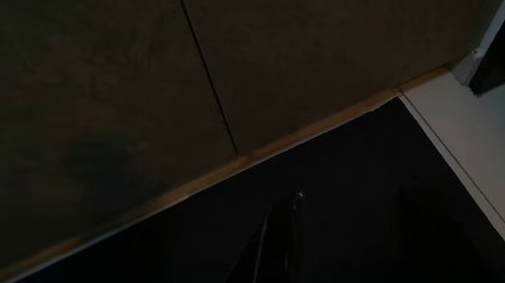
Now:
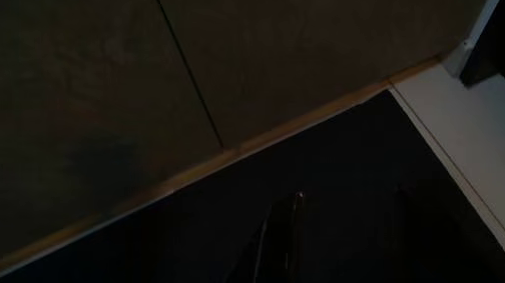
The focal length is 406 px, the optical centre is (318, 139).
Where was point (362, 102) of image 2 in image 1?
[372, 109]
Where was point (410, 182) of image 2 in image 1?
[421, 189]
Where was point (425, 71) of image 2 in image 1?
[434, 79]
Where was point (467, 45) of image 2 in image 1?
[477, 54]
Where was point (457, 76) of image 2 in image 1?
[466, 84]
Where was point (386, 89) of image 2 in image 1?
[396, 97]
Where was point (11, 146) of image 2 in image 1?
[34, 150]
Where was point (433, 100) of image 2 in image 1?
[443, 108]
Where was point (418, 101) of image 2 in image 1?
[428, 109]
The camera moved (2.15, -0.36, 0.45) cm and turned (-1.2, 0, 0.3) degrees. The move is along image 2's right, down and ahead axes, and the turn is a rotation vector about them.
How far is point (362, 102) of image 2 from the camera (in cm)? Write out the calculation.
In image 1: (372, 109)
Lens distortion: small
Without the rotation = (372, 109) rotated by (1.2, 0, -0.3) degrees = (372, 100)
Disparity in x = 372 − 362 = 10 px
Pixels from centre = 372 − 318 = 54 px
Depth = (focal length × move right − pixels from centre × move ahead) ÷ disparity = (406 × 2.15 − 54 × 0.45) ÷ 10 = (872.9 − 24.3) ÷ 10 = 848.6 ÷ 10 = 84.9 cm
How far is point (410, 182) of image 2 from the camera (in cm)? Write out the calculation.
In image 1: (421, 189)
Lens distortion: small
Without the rotation = (421, 189) rotated by (1.2, 0, -0.3) degrees = (421, 180)
Disparity in x = 421 − 410 = 11 px
Pixels from centre = 421 − 318 = 103 px
Depth = (focal length × move right − pixels from centre × move ahead) ÷ disparity = (406 × 2.15 − 103 × 0.45) ÷ 11 = (872.9 − 46.35) ÷ 11 = 826.55 ÷ 11 = 75.1 cm
